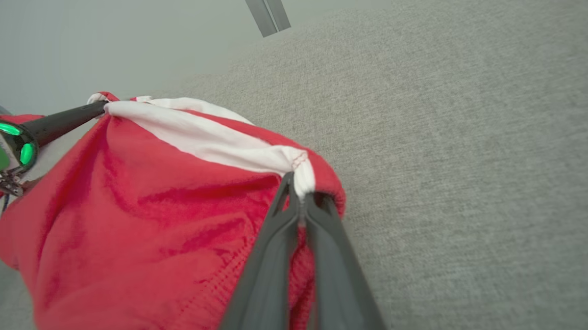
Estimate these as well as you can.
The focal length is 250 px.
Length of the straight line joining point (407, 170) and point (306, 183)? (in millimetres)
Around 58 mm, point to point.

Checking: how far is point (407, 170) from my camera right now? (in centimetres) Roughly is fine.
It's about 12 cm away.

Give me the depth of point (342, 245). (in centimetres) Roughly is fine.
Maybe 7 cm.

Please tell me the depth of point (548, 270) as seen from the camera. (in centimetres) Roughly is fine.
About 8 cm.

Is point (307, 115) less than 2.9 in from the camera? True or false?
false

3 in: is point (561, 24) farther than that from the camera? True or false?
true

